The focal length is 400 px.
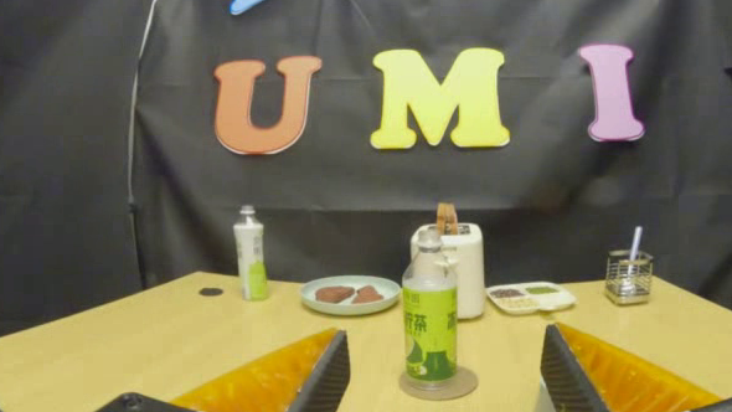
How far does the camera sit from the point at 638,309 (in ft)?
1.844

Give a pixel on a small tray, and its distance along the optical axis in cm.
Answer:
(530, 297), 69.3 cm

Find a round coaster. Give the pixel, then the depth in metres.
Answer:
(441, 391), 0.408 metres

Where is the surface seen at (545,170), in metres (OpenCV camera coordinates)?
(0.430, -0.095, 0.893)

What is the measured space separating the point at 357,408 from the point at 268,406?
34.1 cm

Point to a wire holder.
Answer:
(629, 276)

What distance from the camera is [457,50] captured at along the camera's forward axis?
946mm

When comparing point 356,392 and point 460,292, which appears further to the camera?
point 460,292

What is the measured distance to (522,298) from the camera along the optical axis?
0.690 meters

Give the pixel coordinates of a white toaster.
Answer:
[459, 264]

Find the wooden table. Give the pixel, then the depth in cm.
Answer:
[143, 351], 48.3 cm

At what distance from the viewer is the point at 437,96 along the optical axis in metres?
0.957

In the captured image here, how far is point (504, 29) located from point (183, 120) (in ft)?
3.069

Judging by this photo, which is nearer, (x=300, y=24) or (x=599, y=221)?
(x=599, y=221)

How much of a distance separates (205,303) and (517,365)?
0.588 meters

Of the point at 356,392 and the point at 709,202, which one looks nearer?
the point at 356,392

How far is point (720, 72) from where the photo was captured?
747 mm

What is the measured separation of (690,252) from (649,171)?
0.293m

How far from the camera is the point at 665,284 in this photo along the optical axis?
2.163 ft

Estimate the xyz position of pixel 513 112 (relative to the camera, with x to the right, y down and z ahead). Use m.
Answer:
(0.359, -0.266, 0.916)

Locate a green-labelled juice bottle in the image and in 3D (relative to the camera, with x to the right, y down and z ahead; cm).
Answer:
[431, 319], at (6.5, 14.1, 41.2)

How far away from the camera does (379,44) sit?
986mm

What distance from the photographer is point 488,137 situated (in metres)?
0.928
